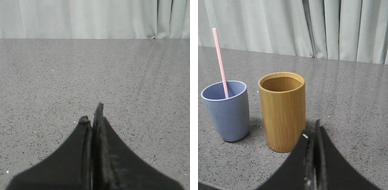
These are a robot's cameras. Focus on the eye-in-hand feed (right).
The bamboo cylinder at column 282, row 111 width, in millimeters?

Approx. 77 millimeters

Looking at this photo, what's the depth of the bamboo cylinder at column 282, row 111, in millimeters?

Approx. 323 millimeters

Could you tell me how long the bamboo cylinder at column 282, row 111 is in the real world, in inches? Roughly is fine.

Approx. 6 inches

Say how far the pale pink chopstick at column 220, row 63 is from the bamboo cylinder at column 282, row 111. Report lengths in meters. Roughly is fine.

Approx. 0.17 meters

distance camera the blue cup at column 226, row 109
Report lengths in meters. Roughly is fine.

Approx. 0.35 meters

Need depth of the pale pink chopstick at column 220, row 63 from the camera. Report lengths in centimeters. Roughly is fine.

Approx. 39 centimeters

